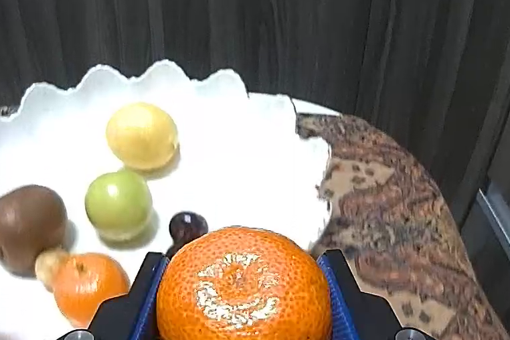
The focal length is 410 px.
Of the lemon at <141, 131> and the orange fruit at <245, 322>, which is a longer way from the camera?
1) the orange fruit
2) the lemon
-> 2
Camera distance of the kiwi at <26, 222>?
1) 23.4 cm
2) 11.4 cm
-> 1
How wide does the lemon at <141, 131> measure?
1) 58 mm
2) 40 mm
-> 1
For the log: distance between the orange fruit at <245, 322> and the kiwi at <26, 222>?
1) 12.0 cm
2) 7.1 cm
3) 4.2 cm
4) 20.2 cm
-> 4
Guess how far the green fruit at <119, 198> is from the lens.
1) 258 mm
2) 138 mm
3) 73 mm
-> 1
